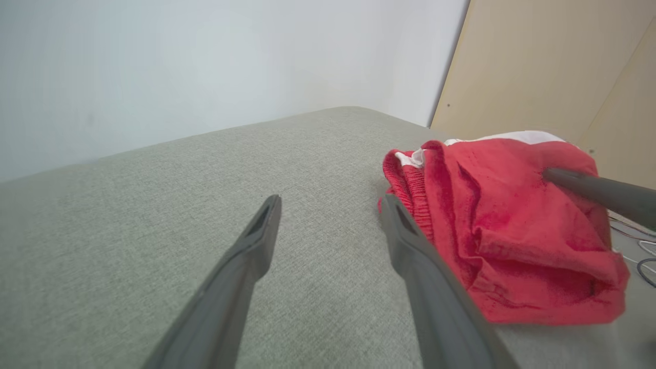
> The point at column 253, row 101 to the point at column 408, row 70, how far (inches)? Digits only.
26.9
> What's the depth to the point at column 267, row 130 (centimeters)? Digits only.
38.0
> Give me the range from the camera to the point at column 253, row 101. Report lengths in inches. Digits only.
22.0
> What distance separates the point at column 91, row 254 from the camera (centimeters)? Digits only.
15.0
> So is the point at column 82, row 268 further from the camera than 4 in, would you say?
yes
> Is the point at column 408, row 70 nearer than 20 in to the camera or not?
no
